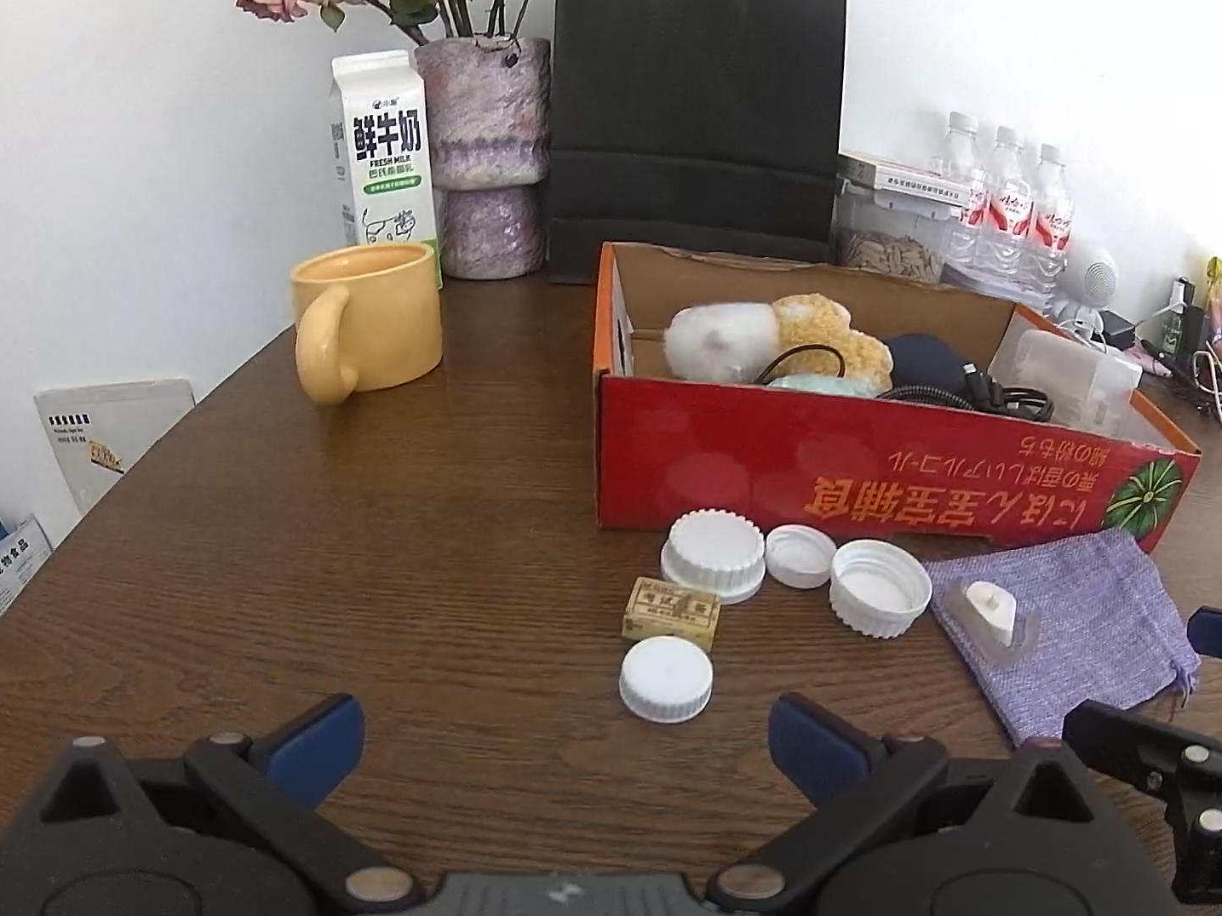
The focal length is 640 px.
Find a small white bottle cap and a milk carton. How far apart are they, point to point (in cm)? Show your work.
Small white bottle cap: pixel (667, 674), depth ≈ 19.5 cm
Milk carton: pixel (379, 125), depth ≈ 43.1 cm
Difference across the image ≈ 43.2 cm
Depth difference = 43.1 - 19.5 = 23.6 cm
Total distance = √(difference across the image² + depth difference²) = √(43.2² + 23.6²) = 49.2 cm
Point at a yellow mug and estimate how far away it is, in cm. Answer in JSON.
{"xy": [369, 329], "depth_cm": 35.1}
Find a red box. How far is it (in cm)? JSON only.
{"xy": [837, 463], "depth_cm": 23.3}
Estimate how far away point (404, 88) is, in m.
0.423
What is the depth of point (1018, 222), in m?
0.485
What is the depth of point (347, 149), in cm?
43.2
